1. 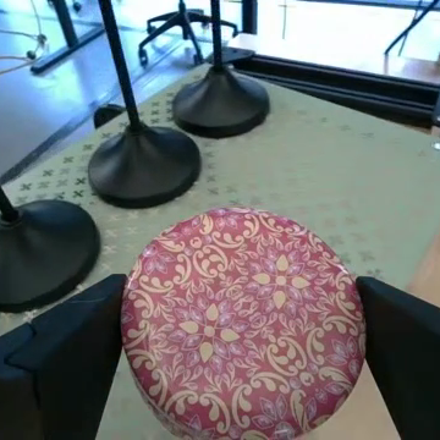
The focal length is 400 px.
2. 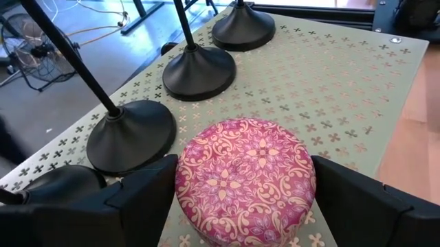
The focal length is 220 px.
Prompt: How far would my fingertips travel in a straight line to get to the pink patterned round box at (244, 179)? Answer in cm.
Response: 2.3cm from the fingertips.

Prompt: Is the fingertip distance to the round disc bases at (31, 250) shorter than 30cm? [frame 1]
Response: Yes.

